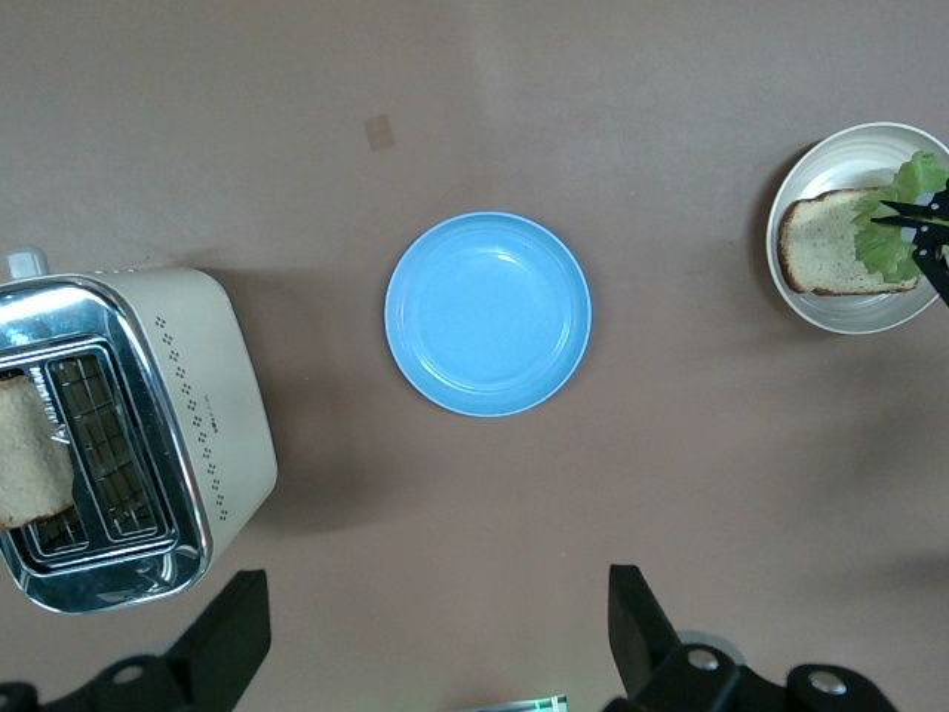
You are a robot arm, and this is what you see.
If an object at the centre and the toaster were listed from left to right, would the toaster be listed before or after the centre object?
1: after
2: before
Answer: 2
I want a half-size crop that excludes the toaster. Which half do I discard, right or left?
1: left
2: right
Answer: 1
